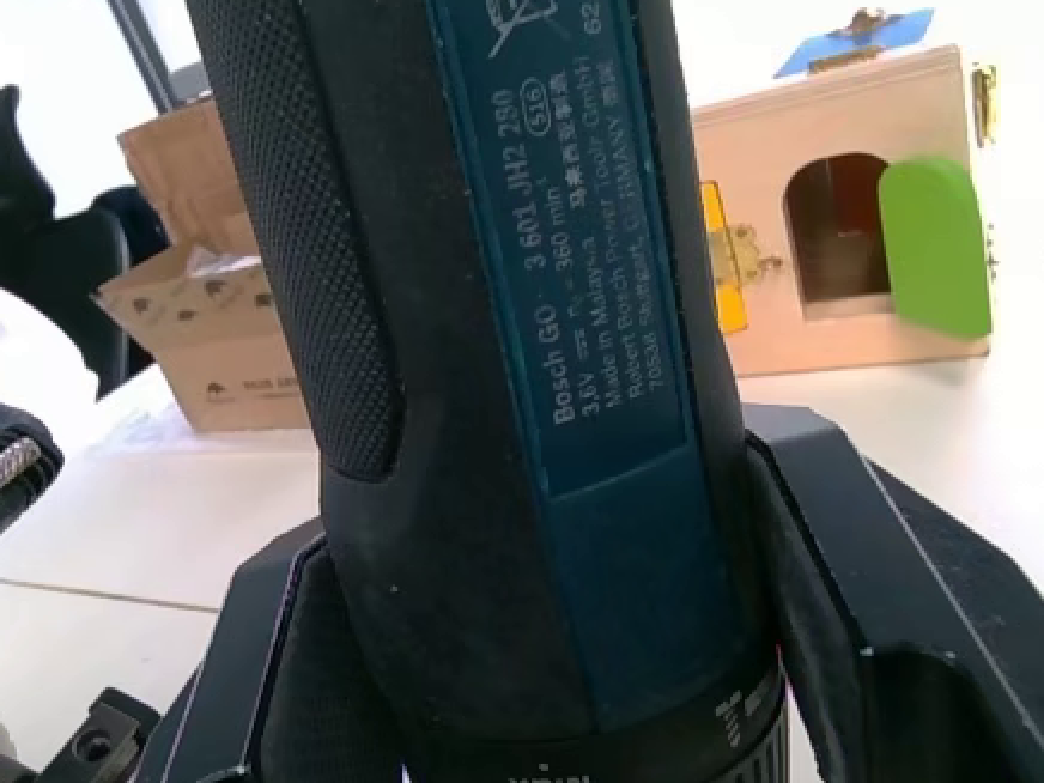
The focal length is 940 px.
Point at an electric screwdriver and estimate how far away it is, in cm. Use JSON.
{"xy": [446, 77], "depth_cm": 6.1}
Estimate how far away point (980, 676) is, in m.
0.060
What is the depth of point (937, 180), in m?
0.359
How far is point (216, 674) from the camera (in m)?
0.072
